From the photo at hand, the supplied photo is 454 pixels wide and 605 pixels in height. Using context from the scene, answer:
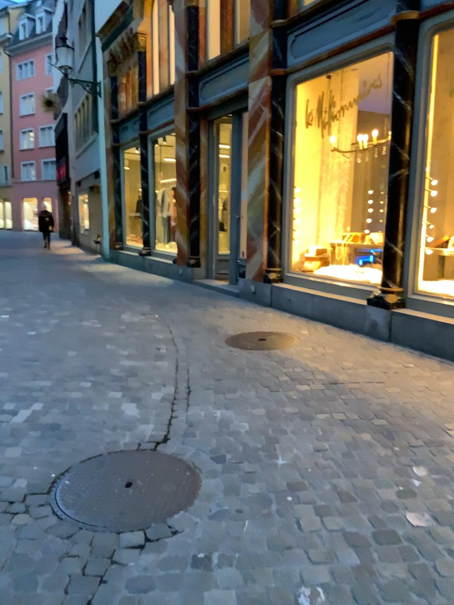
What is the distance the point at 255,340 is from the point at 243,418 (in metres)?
1.74

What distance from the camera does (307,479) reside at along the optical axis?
8.18 ft

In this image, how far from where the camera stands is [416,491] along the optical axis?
7.77ft

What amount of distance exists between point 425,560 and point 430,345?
9.37 feet

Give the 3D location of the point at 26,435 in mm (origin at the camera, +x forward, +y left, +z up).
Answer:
(2951, 1168, -812)

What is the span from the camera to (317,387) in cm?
373

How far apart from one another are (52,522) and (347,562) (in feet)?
4.06

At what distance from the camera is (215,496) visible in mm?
2381

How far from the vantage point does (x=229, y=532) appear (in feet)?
6.91

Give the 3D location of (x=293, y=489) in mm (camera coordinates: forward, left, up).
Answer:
(2416, -321, -925)

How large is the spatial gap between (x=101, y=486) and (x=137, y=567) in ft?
2.05

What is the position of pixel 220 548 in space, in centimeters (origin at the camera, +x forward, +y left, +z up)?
(200, 2, -100)

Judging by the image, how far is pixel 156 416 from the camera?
10.8ft

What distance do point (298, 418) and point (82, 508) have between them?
145 cm

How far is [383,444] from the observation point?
2.84 m

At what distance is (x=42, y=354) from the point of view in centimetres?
444

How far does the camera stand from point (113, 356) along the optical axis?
4426 millimetres

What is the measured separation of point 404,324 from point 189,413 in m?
2.49
